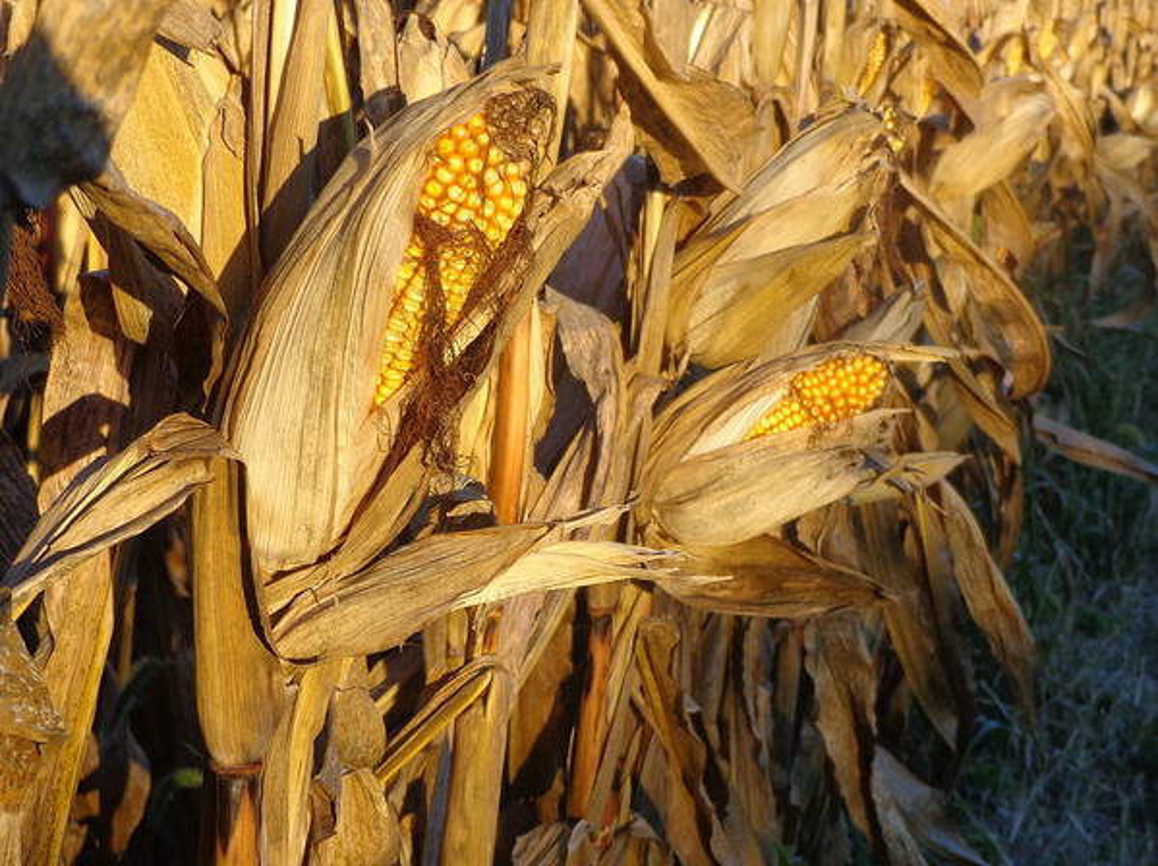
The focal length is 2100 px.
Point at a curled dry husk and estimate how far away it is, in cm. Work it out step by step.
Location: (335, 341)
Edge pixels: (261, 573), (416, 105)
Size in pixels = sqrt((416 - 261)^2 + (573 - 105)^2) = 493 px
Physical size: about 20.0 cm
Distance from the camera = focal length * physical size / size in pixels = 2100 * 20.0 / 493 = 85.2 cm
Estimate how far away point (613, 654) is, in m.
1.209
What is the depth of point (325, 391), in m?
0.855
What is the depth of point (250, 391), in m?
0.850
